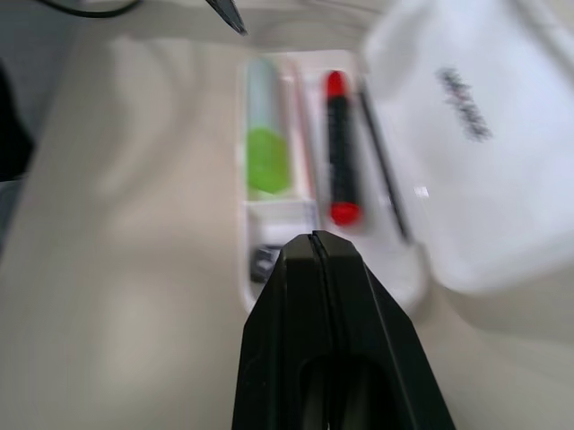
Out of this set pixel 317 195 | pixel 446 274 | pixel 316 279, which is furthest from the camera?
pixel 317 195

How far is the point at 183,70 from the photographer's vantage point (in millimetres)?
275

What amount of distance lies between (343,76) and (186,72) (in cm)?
12.2

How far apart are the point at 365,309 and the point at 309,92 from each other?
0.209 meters

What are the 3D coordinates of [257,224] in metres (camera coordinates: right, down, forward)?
(-0.013, 0.005, 0.188)

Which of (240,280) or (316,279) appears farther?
(240,280)

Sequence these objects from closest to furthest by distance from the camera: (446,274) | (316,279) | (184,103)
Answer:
(316,279) → (446,274) → (184,103)

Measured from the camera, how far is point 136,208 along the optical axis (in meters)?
0.206

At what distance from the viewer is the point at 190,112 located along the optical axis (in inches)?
9.83

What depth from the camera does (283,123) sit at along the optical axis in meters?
0.217

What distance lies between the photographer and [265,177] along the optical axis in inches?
7.49

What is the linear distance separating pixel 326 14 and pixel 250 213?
219mm

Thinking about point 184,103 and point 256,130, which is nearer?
point 256,130

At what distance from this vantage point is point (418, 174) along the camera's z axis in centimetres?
18.2

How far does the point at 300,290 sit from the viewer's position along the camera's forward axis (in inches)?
2.62

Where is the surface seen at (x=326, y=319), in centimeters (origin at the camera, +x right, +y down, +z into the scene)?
(0.8, 1.8, 6.2)

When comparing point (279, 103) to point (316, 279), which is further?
point (279, 103)

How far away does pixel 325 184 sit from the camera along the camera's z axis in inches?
7.76

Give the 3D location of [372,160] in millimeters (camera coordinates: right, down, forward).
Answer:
(54, -32, 212)

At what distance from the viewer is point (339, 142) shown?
0.201 meters

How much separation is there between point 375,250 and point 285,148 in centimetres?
7.7

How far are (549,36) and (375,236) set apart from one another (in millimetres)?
109

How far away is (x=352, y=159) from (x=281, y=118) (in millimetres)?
52
